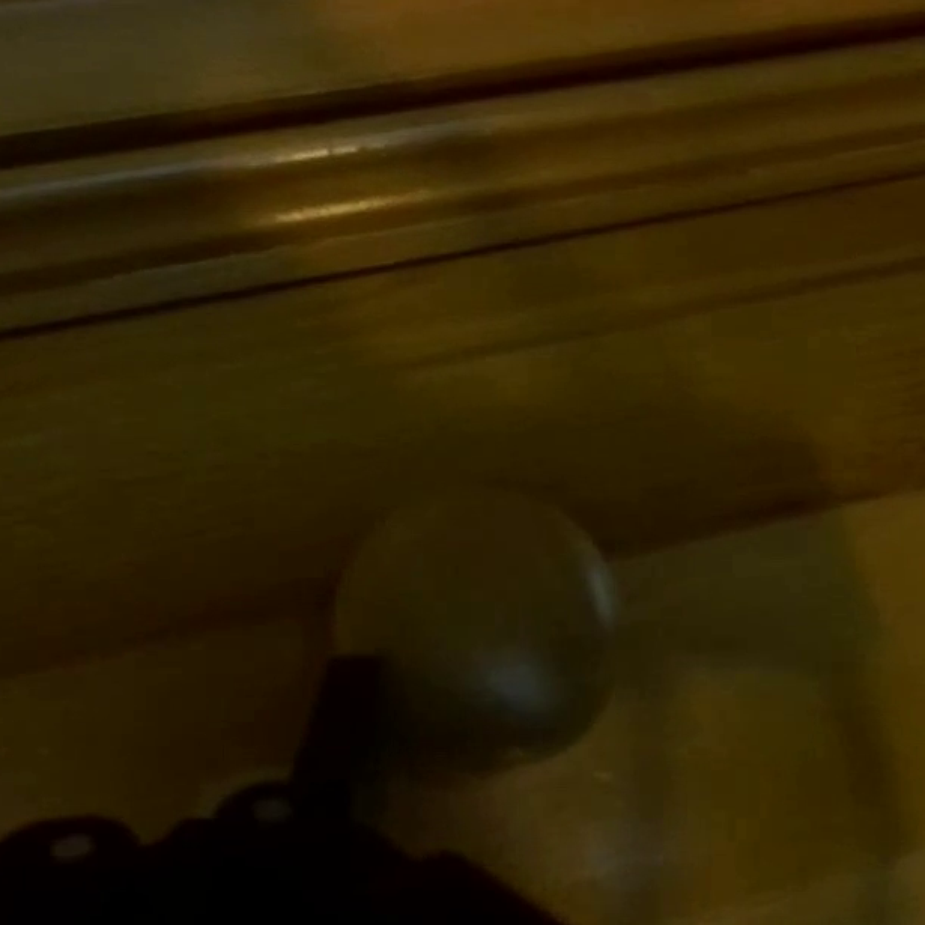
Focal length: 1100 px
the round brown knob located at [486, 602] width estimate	0.042 m
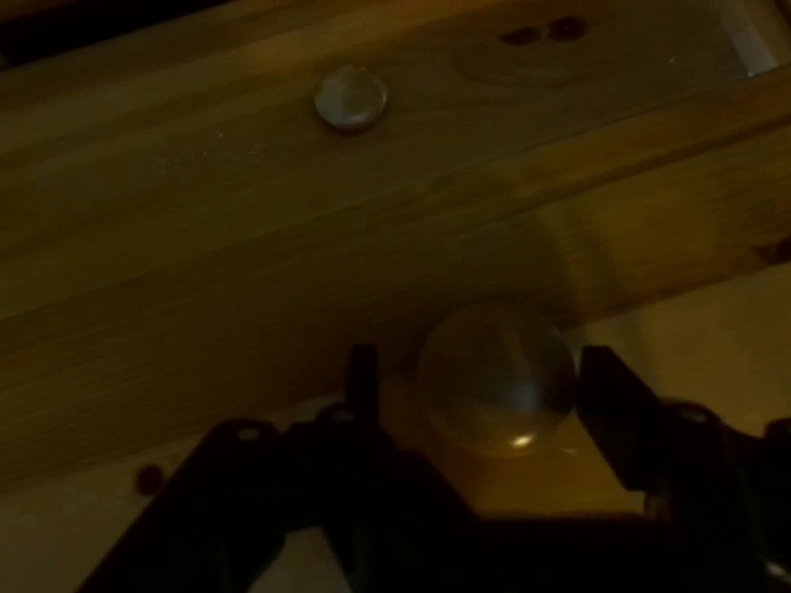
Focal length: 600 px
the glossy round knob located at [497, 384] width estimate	0.046 m
